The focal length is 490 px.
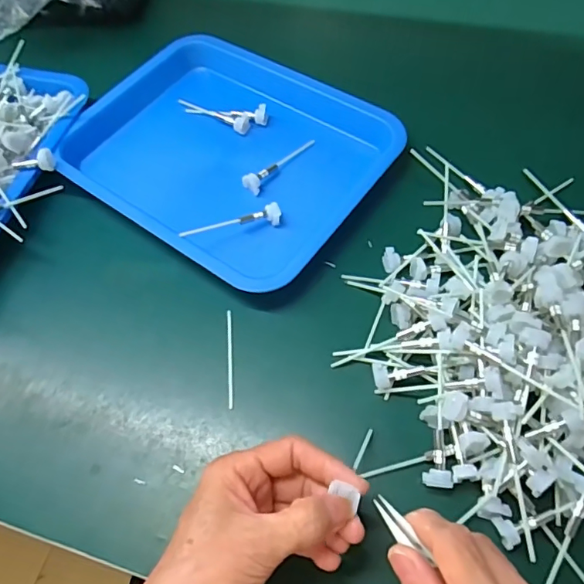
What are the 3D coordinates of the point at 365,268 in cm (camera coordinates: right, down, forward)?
(6.2, -2.0, 41.4)

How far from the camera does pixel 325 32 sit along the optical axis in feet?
2.507

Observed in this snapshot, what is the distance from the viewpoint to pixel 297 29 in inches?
29.65

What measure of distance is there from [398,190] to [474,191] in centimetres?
6.6

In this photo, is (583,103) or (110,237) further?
(583,103)

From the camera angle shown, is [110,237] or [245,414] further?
[110,237]

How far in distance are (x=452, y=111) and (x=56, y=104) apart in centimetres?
52.3

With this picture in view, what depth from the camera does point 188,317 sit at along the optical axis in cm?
39.4

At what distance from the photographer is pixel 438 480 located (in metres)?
0.315

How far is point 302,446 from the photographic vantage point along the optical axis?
0.897 feet

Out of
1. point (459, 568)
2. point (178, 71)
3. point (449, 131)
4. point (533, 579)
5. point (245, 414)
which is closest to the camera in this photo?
point (459, 568)

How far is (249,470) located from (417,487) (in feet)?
0.406

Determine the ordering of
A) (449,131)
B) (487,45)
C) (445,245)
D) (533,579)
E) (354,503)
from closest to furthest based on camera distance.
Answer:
1. (354,503)
2. (533,579)
3. (445,245)
4. (487,45)
5. (449,131)

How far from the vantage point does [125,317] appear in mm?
397

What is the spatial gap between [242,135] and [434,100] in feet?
1.219

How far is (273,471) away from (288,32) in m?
0.690

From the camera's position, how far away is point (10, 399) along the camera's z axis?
373 mm

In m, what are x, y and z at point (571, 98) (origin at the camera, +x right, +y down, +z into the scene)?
(0.326, -0.226, 0.577)

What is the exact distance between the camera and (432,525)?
23.4cm

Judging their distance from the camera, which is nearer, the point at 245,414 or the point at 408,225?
the point at 245,414

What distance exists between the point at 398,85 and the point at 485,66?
0.131 metres

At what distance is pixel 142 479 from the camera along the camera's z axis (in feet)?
1.110

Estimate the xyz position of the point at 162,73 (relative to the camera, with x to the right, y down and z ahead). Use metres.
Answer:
(-0.139, -0.236, 0.533)
